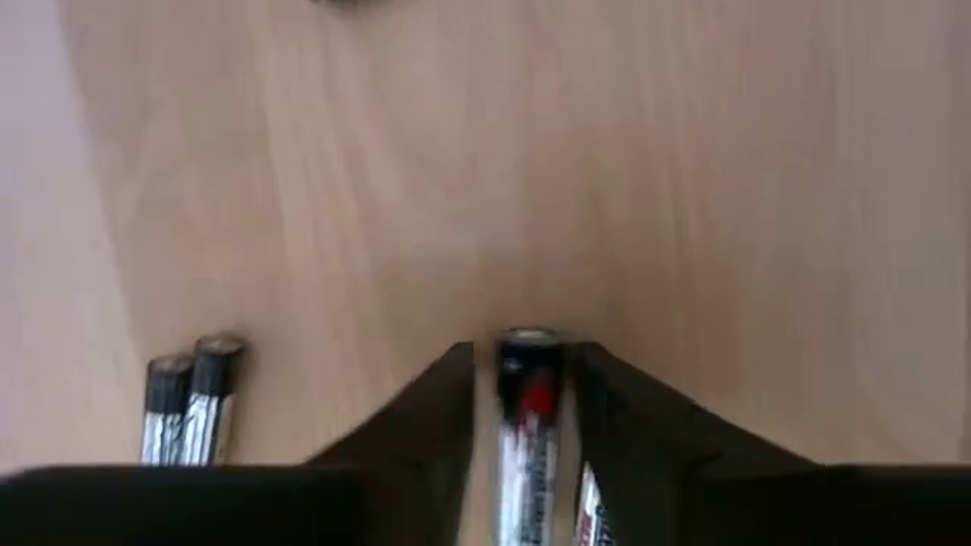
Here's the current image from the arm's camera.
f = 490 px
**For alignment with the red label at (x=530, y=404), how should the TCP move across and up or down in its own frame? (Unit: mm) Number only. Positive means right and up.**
(-2, 0)

